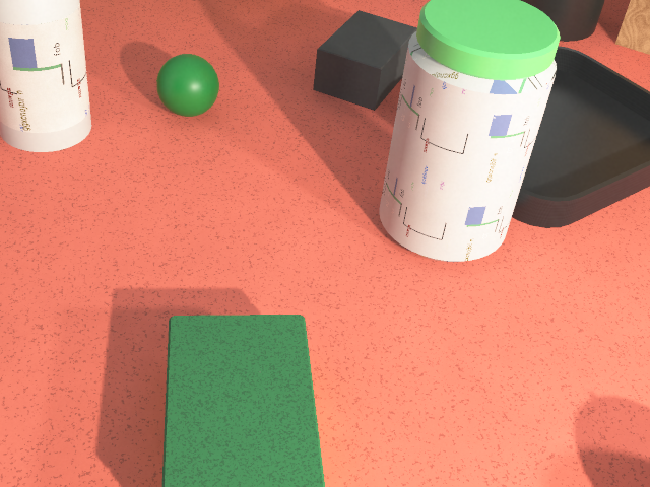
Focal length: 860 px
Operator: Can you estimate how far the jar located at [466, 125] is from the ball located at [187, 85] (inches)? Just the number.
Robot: 8.4
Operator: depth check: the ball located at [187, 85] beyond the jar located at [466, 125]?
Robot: Yes
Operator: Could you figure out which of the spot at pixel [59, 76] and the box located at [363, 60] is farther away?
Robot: box located at [363, 60]
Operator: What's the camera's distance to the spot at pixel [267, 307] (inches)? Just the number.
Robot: 18.5
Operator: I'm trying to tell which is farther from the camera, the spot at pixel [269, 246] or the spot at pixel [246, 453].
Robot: spot at pixel [269, 246]
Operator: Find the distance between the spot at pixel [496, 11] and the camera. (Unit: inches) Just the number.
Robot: 17.9
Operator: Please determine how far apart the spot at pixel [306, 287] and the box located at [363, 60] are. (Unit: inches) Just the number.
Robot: 8.1
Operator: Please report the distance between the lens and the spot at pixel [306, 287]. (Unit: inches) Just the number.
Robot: 19.1
